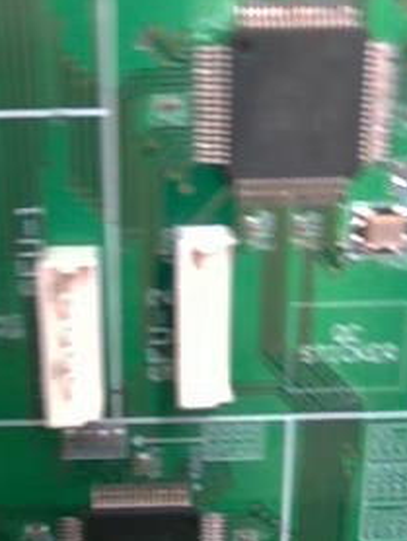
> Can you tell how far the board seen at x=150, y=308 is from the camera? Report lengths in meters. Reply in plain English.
The depth of the board seen at x=150, y=308 is 0.058 meters.
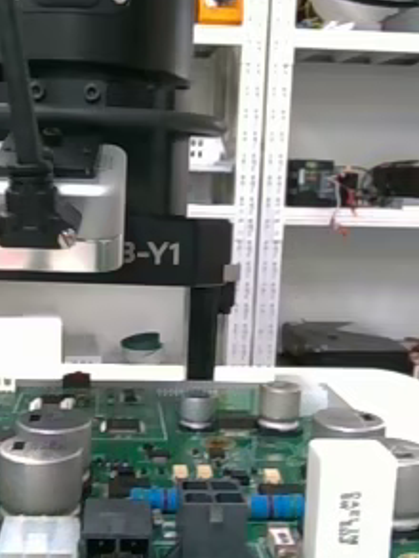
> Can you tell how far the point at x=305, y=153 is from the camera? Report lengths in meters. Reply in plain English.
The depth of the point at x=305, y=153 is 2.965 meters.
